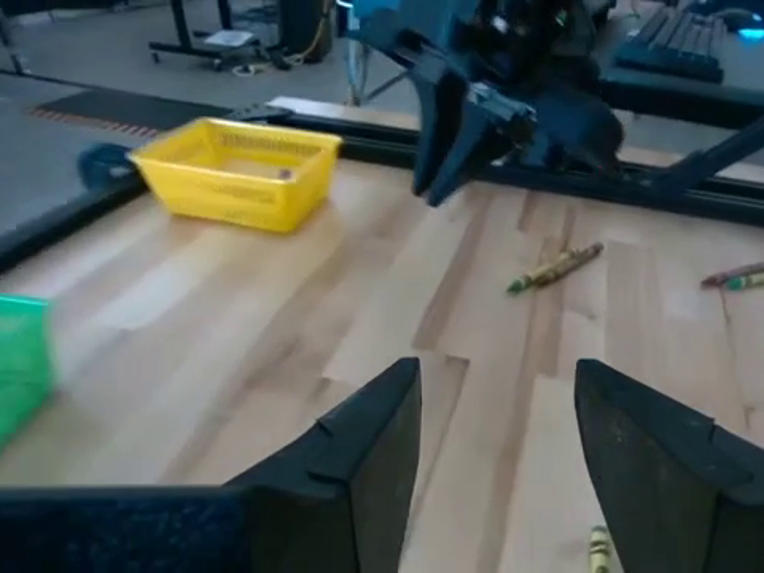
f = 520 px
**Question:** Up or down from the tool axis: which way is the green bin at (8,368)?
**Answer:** Down

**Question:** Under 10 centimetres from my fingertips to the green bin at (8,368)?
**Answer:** No

